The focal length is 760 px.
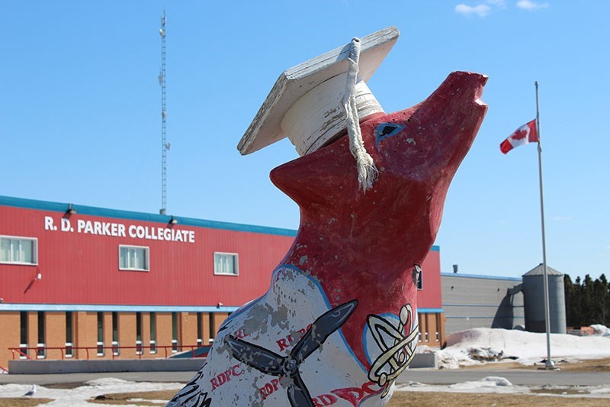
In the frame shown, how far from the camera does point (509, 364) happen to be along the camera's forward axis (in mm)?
28219

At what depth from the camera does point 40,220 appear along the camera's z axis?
2661 cm

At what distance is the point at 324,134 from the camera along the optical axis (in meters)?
4.03

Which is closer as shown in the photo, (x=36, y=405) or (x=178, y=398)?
(x=178, y=398)

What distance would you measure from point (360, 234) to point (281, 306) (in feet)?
1.78

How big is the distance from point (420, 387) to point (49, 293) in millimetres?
15843

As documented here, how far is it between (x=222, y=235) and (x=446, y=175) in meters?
29.8

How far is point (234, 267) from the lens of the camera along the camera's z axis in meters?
33.8

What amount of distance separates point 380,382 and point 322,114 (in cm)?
141

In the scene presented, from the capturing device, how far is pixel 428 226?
3.88m

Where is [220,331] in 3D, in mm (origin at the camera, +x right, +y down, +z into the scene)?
(-455, 691, 4086)

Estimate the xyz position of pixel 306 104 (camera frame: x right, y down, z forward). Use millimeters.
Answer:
(6, -531, 4055)

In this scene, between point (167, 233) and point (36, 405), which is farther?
point (167, 233)

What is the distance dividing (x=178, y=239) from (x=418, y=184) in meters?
28.4

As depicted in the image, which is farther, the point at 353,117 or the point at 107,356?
the point at 107,356

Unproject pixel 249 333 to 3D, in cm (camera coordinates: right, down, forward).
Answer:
(-28, 66, 388)

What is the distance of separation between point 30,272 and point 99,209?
147 inches

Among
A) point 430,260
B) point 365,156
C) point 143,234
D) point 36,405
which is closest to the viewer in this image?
point 365,156

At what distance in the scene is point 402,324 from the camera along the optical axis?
376cm

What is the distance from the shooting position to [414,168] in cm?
384

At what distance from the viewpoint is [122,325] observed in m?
29.0

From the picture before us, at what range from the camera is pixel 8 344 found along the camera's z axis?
25422 mm

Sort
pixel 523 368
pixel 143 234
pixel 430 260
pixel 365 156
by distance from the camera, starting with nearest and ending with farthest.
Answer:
pixel 365 156 → pixel 523 368 → pixel 143 234 → pixel 430 260
